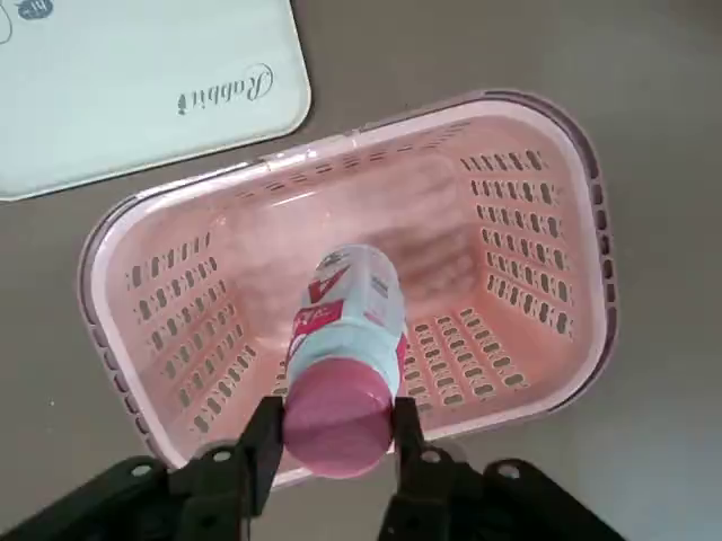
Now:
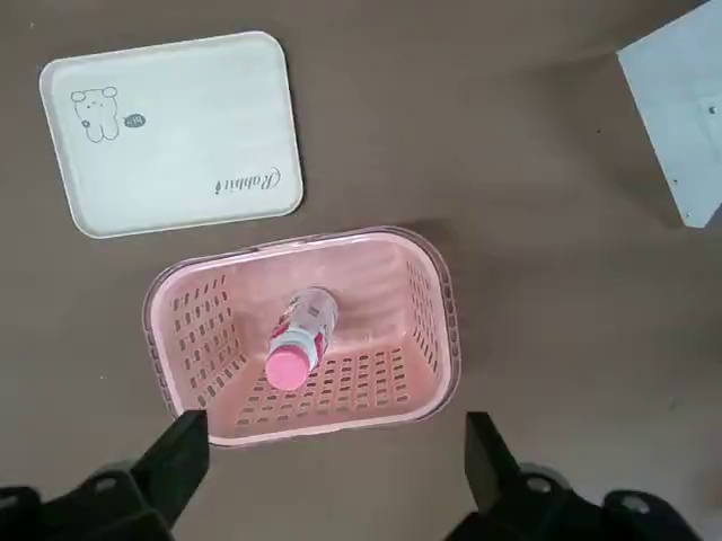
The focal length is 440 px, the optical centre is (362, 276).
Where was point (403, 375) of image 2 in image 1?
[496, 345]
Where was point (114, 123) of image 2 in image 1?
[4, 16]
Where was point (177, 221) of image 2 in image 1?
[128, 162]
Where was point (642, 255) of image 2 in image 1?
out of view
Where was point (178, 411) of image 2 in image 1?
[166, 451]
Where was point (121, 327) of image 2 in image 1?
[69, 328]
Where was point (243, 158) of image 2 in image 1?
[214, 53]
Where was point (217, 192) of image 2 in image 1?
[181, 111]
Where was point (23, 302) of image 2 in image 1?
out of view
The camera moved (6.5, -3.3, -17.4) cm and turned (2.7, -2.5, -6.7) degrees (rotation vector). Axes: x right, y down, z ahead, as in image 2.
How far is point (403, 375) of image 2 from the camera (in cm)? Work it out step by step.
In image 1: (496, 345)
Lens distortion: small
Without the rotation = (496, 345) rotated by (-2.7, 2.5, 6.7) degrees = (508, 384)
Shift in x = 508 - 403 = 105 px
Pixels from centre = 508 - 362 = 146 px
Depth = (focal length · move right - pixels from centre · move ahead) / shift = (440 · 6.5 - 146 · (-17.4)) / 105 = (2860 - (-2540.4)) / 105 = 5400.4 / 105 = 51.4 cm
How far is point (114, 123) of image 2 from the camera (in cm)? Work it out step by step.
In image 1: (4, 16)
Lens distortion: small
Without the rotation = (4, 16) rotated by (-2.7, 2.5, 6.7) degrees = (73, 15)
Shift in y = 15 - 123 = -108 px
Pixels from centre = 15 - 276 = -261 px
Depth = (focal length · move down - pixels from centre · move ahead) / shift = (440 · (-3.3) - (-261) · (-17.4)) / (-108) = (-1452 - 4541.4) / (-108) = -5993.4 / (-108) = 55.5 cm
